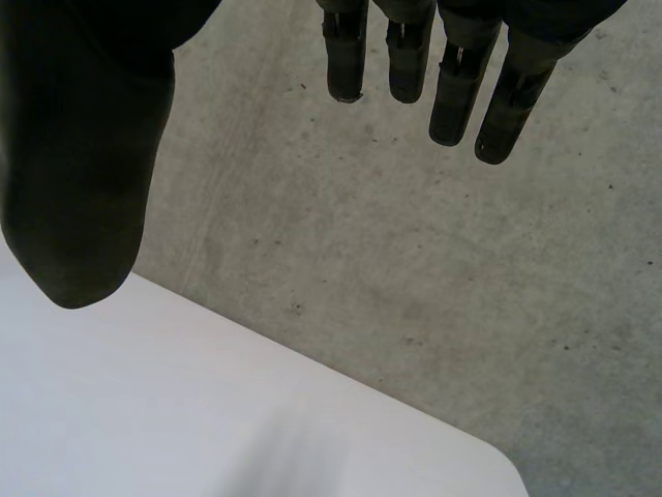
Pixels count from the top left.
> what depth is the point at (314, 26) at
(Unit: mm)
It's 644 mm away.
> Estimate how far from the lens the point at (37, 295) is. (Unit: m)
About 0.576 m from the camera.
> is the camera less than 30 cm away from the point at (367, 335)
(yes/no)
No.
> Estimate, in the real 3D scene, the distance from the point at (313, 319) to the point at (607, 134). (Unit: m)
Approximately 0.545 m.
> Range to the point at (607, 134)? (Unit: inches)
The point at (607, 134) sits about 23.8 in away.
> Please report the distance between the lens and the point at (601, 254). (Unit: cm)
Depth: 62.8 cm.
